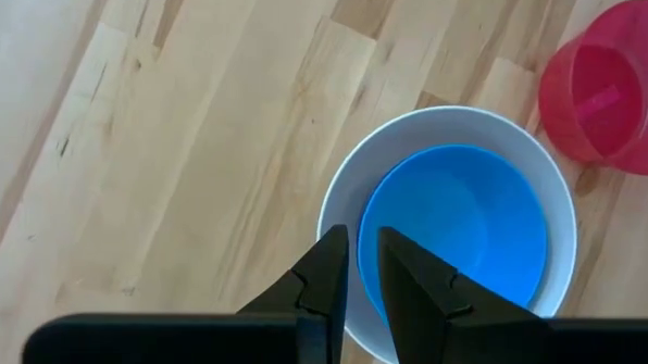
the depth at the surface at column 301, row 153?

25.8 cm.

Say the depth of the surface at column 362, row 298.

20.3 cm.

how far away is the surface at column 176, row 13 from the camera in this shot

25.2 cm.

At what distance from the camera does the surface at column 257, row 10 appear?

25.7 cm.

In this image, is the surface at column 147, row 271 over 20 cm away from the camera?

Yep.

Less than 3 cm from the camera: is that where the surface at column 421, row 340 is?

Nope.

